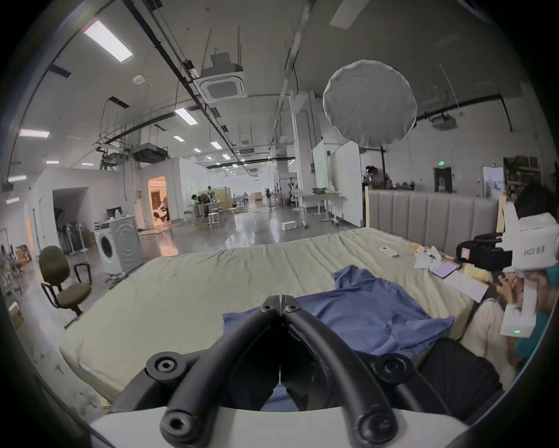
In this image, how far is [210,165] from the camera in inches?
295.19

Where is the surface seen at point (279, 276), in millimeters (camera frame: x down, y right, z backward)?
(249, -4, -775)

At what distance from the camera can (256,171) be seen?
7.787 metres

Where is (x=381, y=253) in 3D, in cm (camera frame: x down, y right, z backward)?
(16.7, 60.2, -85.2)

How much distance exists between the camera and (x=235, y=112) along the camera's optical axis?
659.3 cm

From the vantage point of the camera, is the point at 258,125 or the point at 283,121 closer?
the point at 283,121

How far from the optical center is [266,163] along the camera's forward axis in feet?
25.651

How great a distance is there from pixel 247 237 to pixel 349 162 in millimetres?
2701

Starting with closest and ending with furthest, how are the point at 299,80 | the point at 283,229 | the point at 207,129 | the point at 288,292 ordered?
the point at 288,292, the point at 283,229, the point at 299,80, the point at 207,129

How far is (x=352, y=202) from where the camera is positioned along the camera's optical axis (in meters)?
3.265

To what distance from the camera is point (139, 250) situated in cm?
213.6

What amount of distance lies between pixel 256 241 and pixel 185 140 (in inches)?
270.98

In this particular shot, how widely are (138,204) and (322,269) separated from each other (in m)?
8.396

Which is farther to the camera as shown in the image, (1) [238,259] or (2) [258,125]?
(2) [258,125]

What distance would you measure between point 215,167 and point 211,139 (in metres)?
1.372

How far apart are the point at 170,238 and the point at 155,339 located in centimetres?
464.1

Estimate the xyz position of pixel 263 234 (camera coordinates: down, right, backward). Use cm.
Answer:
(21.7, -36.0, -360.3)

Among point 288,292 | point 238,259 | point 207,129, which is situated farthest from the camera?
point 207,129

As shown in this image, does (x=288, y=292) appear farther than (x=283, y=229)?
No

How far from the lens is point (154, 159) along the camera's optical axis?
570.3 centimetres

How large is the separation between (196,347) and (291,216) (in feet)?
16.978

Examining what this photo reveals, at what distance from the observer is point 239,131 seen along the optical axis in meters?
7.756

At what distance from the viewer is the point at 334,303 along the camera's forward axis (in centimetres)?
52.9
